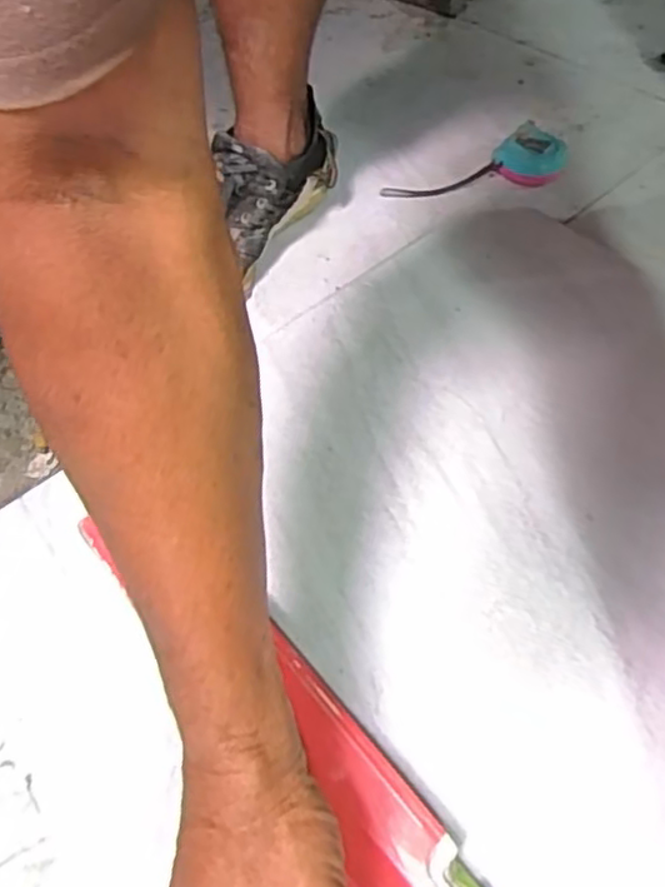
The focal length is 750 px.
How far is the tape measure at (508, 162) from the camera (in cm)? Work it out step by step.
Opposite edges: (383, 197), (539, 127)
True size ≈ 17.6 cm
Apparent size = √((539 − 383)² + (197 − 127)²) = 171 px
Depth = focal length × true size ÷ apparent size = 750 × 17.6 ÷ 171 = 77.2 cm
